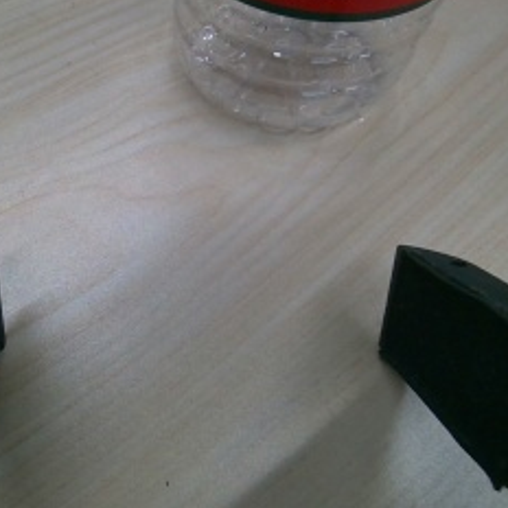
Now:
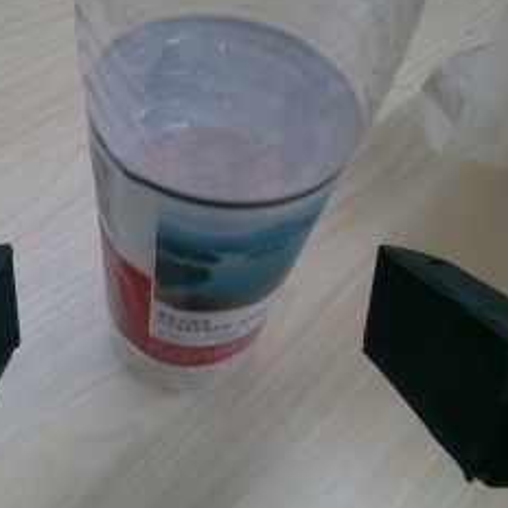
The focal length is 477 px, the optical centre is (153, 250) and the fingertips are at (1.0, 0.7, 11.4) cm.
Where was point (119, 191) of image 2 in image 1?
out of view
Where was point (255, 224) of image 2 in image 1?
out of view
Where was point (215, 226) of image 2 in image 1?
out of view
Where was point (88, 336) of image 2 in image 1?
[142, 74]
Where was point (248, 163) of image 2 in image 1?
out of view
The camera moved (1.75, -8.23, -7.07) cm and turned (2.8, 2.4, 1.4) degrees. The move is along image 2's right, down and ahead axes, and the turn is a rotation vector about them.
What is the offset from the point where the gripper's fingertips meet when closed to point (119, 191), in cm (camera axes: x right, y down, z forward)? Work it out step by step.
Match in image 1: out of view, so can't triangulate
Estimated depth: about 11.2 cm
Right of the camera = (x - centre x) * depth / focal length = (119 - 153) * 11.2 / 477 = -0.8 cm
Down from the camera = (y - centre y) * depth / focal length = (191 - 250) * 11.2 / 477 = -1.4 cm
From the fingertips = (right, down, depth) - fingertips = (-0.8, -1.4, 11.2) - (1.0, 0.7, 11.4) = (-1.8, -2.1, -0.2) cm
If I closed now, would that point be between the fingertips? no
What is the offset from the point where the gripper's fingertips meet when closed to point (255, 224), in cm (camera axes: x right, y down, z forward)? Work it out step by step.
Match in image 1: out of view, so can't triangulate
Estimated depth: about 10.6 cm
Right of the camera = (x - centre x) * depth / focal length = (255 - 153) * 10.6 / 477 = 2.3 cm
Down from the camera = (y - centre y) * depth / focal length = (224 - 250) * 10.6 / 477 = -0.6 cm
From the fingertips = (right, down, depth) - fingertips = (2.3, -0.6, 10.6) - (1.0, 0.7, 11.4) = (1.3, -1.3, -0.8) cm
If I closed now, would that point be between the fingertips? maybe
